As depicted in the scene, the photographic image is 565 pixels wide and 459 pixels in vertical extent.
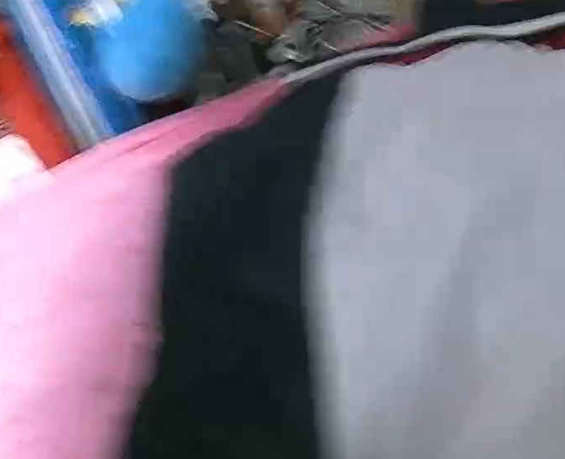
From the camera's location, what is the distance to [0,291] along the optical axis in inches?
12.80

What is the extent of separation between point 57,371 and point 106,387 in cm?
3.5

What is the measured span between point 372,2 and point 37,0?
0.223 meters

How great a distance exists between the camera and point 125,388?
0.213m

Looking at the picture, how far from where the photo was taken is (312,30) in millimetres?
402

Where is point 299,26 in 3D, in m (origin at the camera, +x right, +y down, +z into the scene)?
(0.009, -0.137, 0.404)

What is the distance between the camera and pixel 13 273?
1.094 feet

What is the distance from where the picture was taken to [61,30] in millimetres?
392

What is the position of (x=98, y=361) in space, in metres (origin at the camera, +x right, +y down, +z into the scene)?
(-0.073, 0.049, 0.234)

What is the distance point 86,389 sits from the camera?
0.222 m

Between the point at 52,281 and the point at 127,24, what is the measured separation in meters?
0.161

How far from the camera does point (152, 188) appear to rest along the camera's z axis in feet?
1.108

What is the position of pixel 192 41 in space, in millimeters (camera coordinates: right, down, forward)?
(-57, -120, 381)

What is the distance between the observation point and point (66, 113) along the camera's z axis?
0.414 meters

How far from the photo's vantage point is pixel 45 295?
297 mm
